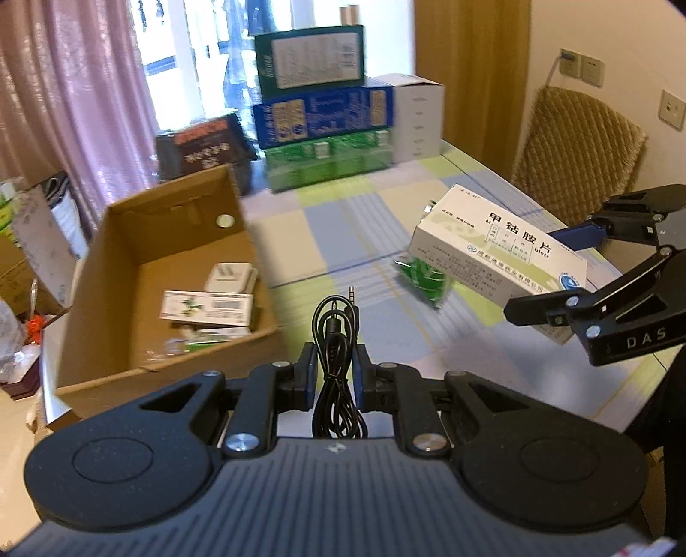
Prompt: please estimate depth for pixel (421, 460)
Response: 55 millimetres

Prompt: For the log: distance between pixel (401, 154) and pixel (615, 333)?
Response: 626 millimetres

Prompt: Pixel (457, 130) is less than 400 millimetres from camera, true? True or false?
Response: False

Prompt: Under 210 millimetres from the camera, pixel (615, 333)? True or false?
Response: True

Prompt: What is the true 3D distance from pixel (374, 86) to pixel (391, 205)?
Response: 233 millimetres

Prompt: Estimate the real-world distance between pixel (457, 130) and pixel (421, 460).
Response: 1005 millimetres

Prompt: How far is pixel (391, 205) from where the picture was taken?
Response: 541 millimetres

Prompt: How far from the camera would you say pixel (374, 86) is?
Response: 518 millimetres

